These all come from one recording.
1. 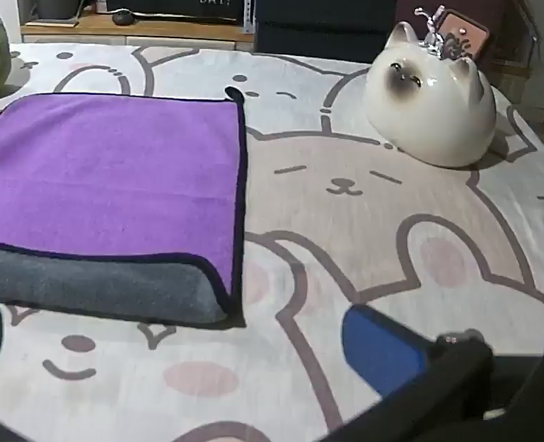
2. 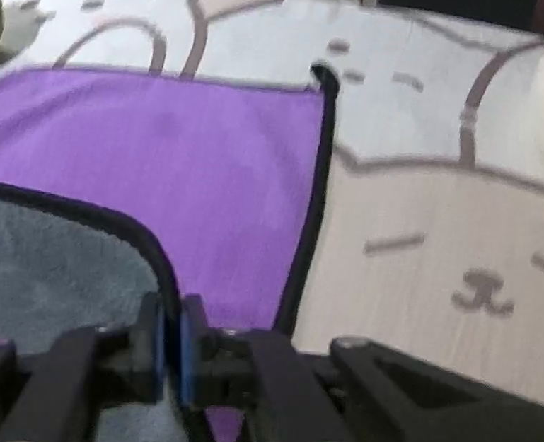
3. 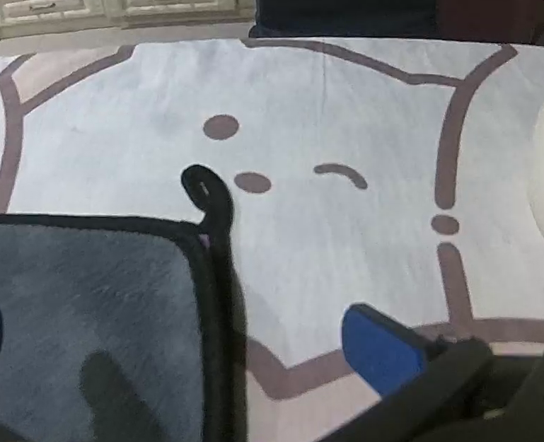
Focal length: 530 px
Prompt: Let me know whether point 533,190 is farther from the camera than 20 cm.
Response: yes

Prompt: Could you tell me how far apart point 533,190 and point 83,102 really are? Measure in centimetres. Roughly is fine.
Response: 26 cm

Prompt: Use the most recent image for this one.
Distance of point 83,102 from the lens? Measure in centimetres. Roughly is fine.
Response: 30 cm

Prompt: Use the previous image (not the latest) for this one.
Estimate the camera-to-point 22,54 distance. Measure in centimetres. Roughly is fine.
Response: 43 cm

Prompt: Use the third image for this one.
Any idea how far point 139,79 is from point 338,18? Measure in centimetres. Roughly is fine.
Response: 75 cm

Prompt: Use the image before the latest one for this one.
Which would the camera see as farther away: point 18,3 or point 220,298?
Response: point 18,3

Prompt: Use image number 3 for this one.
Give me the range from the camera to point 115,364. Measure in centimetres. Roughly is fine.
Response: 18 cm

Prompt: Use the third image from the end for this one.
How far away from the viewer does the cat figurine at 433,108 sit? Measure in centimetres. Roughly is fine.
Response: 54 cm

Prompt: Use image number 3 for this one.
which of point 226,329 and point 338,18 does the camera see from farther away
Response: point 338,18

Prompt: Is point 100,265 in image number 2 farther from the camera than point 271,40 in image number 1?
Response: no

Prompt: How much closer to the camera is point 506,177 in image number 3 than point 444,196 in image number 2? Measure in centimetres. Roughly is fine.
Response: 5 cm

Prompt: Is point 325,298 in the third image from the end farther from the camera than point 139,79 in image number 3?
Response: yes

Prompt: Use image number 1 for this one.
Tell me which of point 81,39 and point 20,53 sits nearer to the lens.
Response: point 20,53

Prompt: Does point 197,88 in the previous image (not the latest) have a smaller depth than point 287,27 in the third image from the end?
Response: yes

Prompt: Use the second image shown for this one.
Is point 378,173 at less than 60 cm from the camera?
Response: yes

